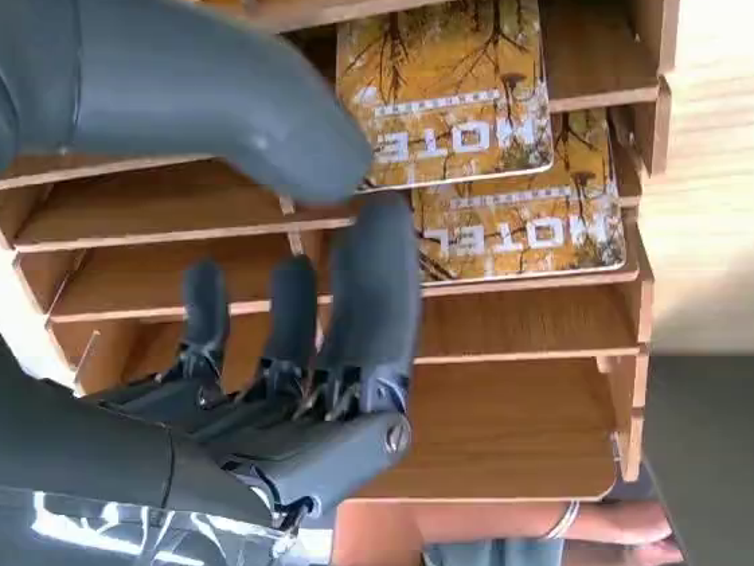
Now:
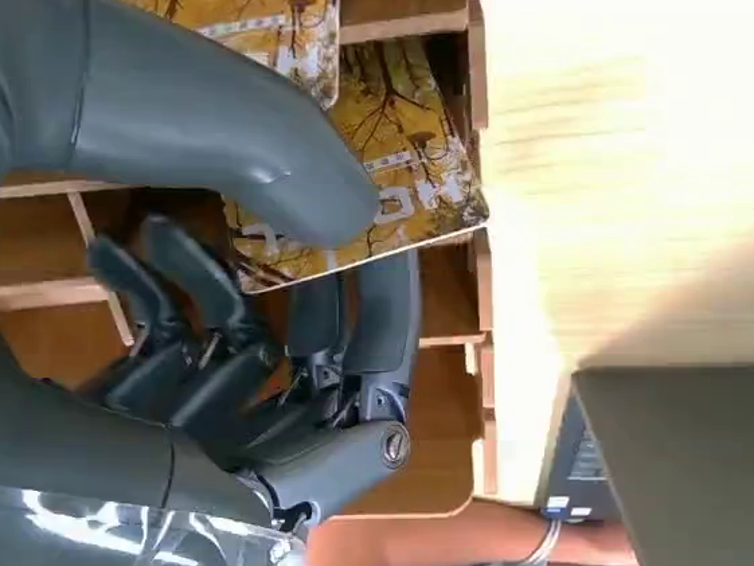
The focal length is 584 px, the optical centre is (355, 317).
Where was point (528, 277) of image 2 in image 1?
hidden
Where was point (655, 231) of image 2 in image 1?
[697, 226]
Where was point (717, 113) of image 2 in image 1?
out of view
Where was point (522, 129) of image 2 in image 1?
hidden
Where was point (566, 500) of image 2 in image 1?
hidden
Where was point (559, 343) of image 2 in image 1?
hidden
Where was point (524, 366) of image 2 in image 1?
hidden
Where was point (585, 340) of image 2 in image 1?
hidden
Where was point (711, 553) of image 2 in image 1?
[742, 525]
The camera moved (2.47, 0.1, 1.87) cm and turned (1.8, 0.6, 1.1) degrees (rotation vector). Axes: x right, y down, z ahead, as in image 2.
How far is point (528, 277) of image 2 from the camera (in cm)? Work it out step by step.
Match in image 1: hidden, so can't triangulate
Estimated depth ≈ 29.6 cm
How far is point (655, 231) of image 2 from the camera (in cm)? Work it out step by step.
Match in image 1: (697, 226)
Lens distortion: small
With the camera's turn undone = (697, 226) rotated by (-1.8, -0.6, -1.1) degrees = (686, 239)
Shift in x = 686 - 655 = 31 px
Pixels from centre = 686 - 355 = 331 px
Depth = (focal length · move right - pixels from centre · move ahead) / shift = (584 · 2.47 - 331 · 1.87) / 31 = (1442.48 - 618.97) / 31 = 823.51 / 31 = 26.6 cm
